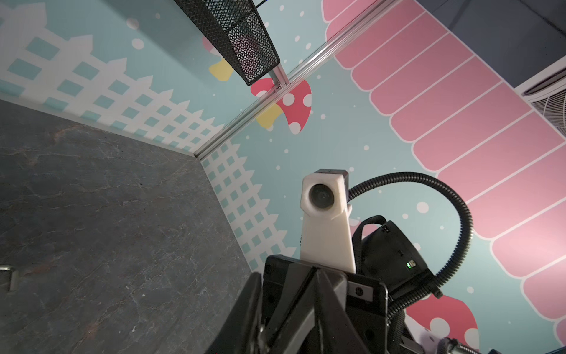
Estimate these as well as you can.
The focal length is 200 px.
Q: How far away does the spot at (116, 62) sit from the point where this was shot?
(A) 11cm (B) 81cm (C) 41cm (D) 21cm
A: C
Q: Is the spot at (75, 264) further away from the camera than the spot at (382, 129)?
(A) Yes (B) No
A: B
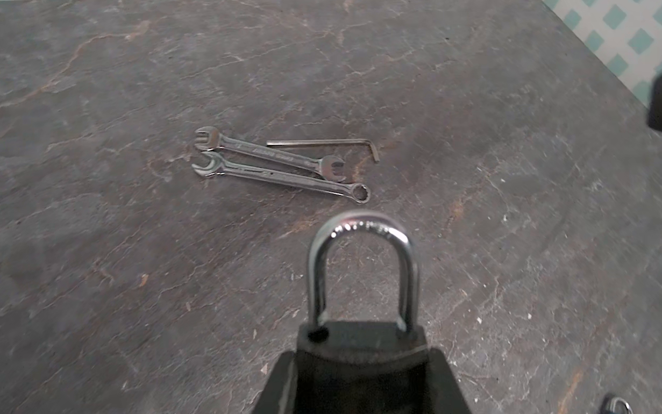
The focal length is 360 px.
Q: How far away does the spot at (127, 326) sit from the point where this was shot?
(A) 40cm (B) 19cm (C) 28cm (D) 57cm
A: C
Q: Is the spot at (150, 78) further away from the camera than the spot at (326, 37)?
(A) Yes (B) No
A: B
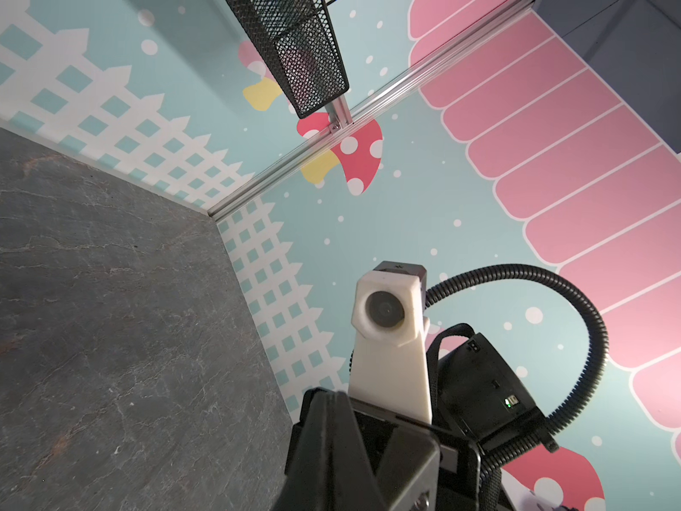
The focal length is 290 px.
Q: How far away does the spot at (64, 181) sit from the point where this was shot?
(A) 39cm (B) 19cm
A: A
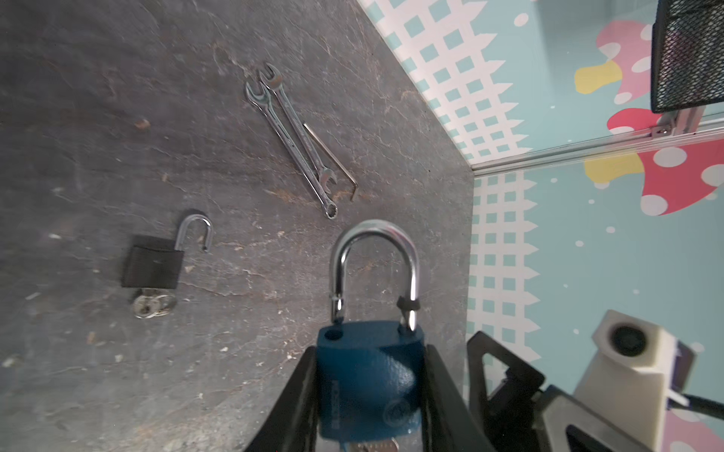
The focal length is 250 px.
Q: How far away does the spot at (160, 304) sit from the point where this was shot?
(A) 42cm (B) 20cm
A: B
